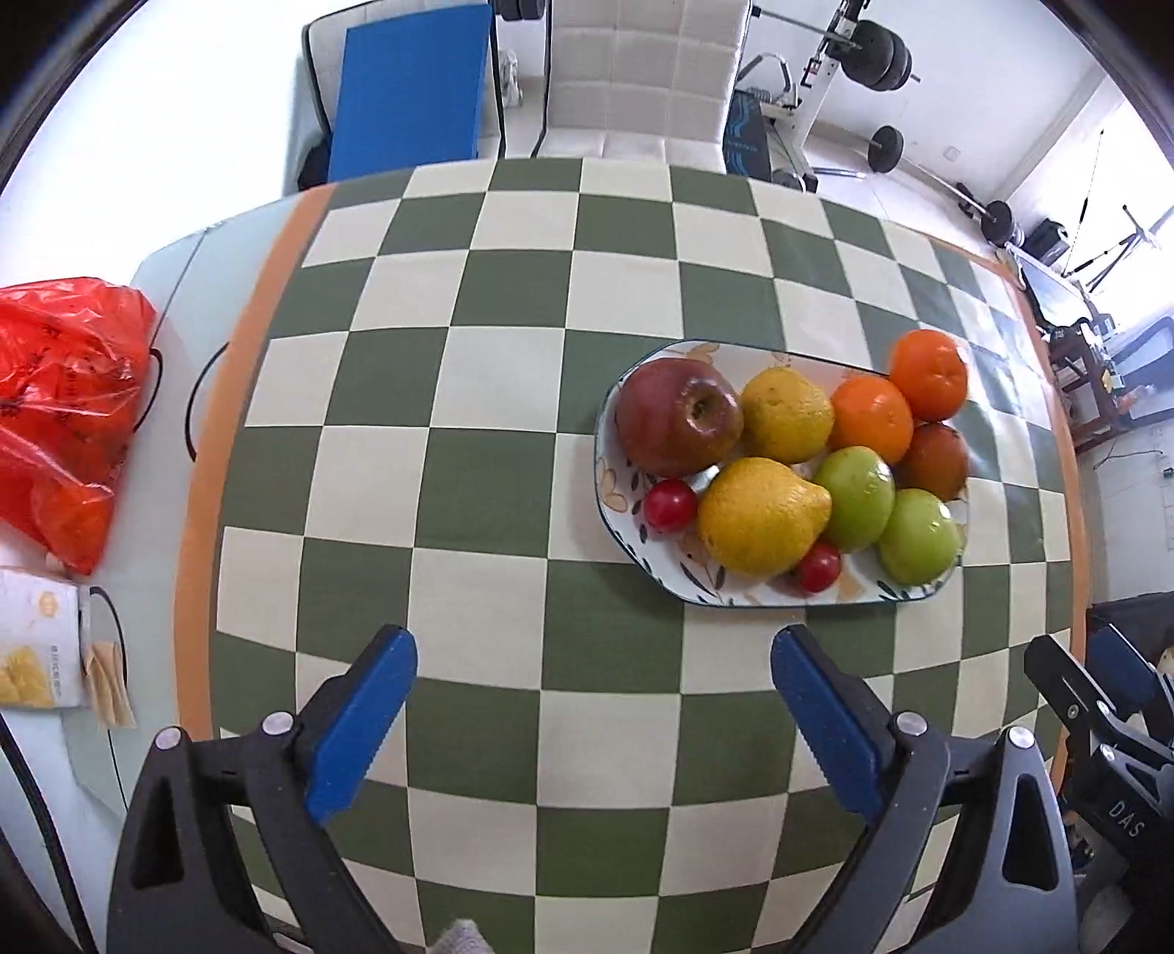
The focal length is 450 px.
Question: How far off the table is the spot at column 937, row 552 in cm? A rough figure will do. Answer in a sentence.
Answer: Measured up from the table, the spot at column 937, row 552 is at 5cm.

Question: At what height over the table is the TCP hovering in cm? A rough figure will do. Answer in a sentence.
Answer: To bring its tips level with the table, the hand must descend 11cm.

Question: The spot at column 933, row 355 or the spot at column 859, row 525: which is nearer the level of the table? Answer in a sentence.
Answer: The one that's lower is the spot at column 859, row 525.

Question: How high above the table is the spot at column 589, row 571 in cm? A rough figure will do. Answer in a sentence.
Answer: Measured up from the table, the spot at column 589, row 571 is at 0cm.

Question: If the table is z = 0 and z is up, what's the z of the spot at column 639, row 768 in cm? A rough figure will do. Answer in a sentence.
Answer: The spot at column 639, row 768 is 0cm above the table.

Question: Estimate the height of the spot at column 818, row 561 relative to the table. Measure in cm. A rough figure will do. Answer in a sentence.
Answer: Measured up from the table, the spot at column 818, row 561 is at 4cm.

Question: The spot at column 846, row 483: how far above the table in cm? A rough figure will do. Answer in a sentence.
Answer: Measured up from the table, the spot at column 846, row 483 is at 6cm.

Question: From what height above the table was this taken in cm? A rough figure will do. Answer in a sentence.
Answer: The camera is 25cm above the table.

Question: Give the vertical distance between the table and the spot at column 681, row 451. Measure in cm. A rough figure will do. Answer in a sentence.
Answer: The spot at column 681, row 451 is 6cm above the table.

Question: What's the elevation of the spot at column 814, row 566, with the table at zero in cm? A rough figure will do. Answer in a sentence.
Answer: Measured up from the table, the spot at column 814, row 566 is at 4cm.

